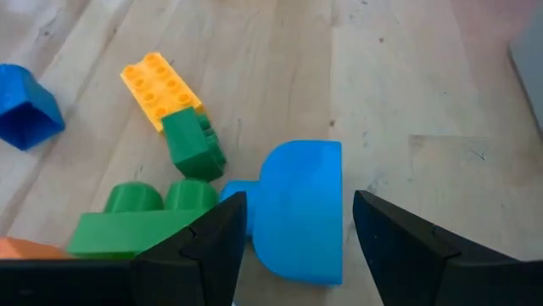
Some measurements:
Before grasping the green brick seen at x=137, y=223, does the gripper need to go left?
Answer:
yes
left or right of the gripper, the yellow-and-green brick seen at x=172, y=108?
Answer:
left
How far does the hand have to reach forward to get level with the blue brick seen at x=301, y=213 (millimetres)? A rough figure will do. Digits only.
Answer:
5
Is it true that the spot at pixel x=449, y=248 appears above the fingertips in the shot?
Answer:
no
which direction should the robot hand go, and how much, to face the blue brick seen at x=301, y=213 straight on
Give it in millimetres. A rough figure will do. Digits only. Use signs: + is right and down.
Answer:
2, 9
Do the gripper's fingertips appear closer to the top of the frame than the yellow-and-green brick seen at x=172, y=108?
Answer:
no
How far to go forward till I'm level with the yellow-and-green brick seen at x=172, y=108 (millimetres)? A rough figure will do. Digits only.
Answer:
67
